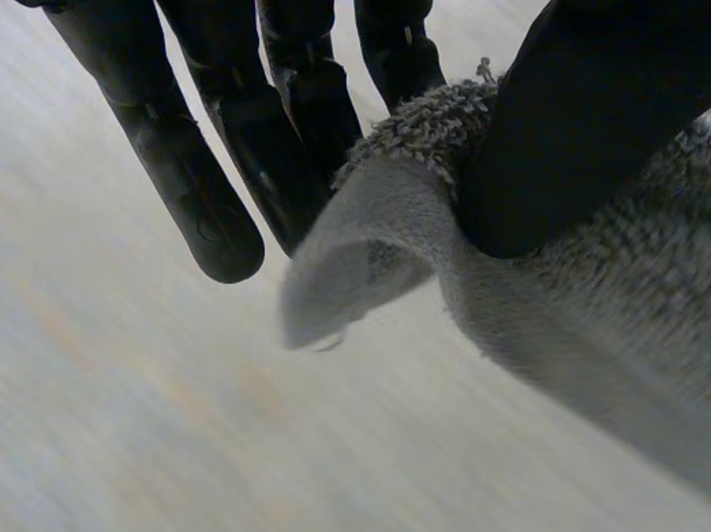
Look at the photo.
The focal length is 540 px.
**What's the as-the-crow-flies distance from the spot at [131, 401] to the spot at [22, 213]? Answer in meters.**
Roughly 0.232 m in a straight line.

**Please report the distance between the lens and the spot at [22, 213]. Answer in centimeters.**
Estimated at 55.9 cm.

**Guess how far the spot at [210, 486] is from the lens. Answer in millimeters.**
Around 485 mm.

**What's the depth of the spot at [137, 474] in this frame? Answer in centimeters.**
Somewhere near 49.0 cm.

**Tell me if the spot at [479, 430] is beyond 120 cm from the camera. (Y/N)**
N

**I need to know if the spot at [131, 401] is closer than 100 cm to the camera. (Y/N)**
Y

